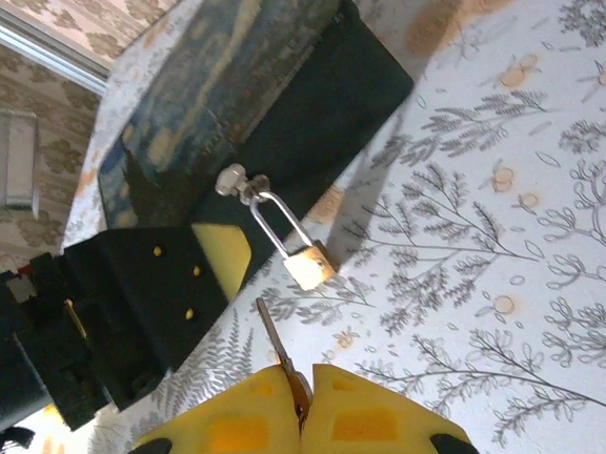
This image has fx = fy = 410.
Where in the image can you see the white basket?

no white basket in view

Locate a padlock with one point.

(308,263)

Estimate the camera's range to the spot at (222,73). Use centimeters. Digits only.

28.3

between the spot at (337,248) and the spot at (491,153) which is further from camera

spot at (337,248)

